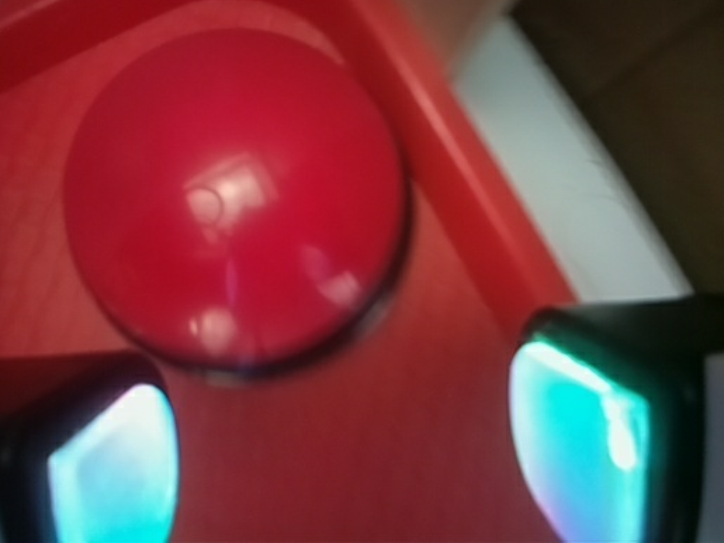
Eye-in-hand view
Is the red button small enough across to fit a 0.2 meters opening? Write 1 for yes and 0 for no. 1
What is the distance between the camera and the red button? About 0.092 meters.
